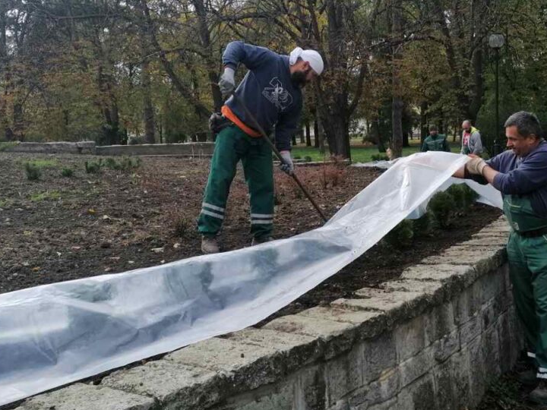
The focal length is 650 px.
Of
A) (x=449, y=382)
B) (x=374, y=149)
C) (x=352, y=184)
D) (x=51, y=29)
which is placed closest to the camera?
(x=449, y=382)

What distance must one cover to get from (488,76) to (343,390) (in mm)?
25912

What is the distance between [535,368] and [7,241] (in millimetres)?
3859

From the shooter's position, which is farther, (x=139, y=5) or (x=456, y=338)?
(x=139, y=5)

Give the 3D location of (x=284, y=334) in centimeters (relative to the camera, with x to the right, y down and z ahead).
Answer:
(4, 48, 243)

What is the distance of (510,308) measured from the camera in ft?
13.6

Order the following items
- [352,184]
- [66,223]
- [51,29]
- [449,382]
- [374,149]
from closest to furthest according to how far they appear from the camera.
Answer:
[449,382]
[66,223]
[352,184]
[51,29]
[374,149]

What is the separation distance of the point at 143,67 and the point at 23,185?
13390 mm

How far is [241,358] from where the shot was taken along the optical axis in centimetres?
214

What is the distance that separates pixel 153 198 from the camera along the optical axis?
7607 millimetres

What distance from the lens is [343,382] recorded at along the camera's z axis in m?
2.46

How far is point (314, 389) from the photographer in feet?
7.66

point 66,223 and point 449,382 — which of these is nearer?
point 449,382

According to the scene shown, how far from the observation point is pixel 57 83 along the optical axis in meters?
23.1

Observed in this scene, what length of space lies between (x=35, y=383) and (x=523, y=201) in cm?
271

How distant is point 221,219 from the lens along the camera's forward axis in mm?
4557

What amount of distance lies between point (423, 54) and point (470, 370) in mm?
17757

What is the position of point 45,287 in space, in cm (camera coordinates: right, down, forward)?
(-85, 31, 260)

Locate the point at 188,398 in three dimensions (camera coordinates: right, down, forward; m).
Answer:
(-0.24, 0.55, 1.91)

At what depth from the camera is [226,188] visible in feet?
15.1

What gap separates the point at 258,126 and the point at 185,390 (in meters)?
2.87

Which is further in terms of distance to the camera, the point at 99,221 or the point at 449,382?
the point at 99,221

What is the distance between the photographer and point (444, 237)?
5.10 metres
